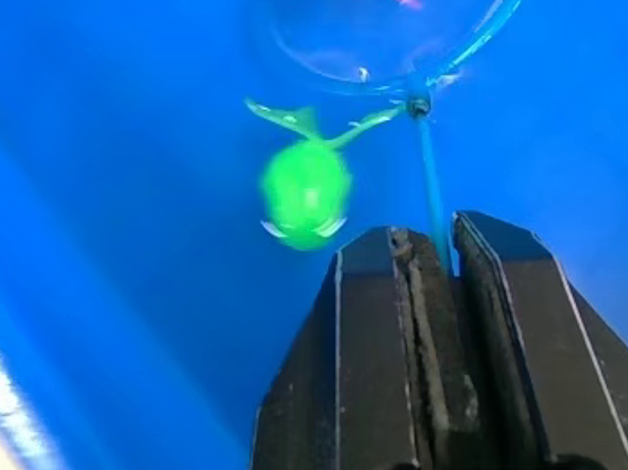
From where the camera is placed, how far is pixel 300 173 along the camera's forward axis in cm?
14.1

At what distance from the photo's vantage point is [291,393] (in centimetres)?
6.4

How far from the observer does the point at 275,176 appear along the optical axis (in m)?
0.143

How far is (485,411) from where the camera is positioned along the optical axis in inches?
2.54

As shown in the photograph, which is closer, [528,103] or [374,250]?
[374,250]

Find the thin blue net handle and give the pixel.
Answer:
(429, 191)

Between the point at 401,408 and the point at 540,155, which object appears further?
the point at 540,155

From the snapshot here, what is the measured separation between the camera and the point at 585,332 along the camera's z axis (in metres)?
0.064

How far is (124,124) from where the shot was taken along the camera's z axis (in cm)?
16.8

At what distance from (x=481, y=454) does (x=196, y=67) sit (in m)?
0.130

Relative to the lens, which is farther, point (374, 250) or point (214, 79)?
point (214, 79)

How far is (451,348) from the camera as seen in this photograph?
0.222 ft

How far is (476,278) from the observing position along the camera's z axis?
0.073 m

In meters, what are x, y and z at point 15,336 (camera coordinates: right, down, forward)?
(-0.041, 0.014, 0.102)

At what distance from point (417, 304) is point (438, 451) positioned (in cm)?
1.6

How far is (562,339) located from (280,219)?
0.283ft

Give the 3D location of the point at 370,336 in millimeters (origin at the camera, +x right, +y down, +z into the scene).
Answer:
(5, 9, 66)
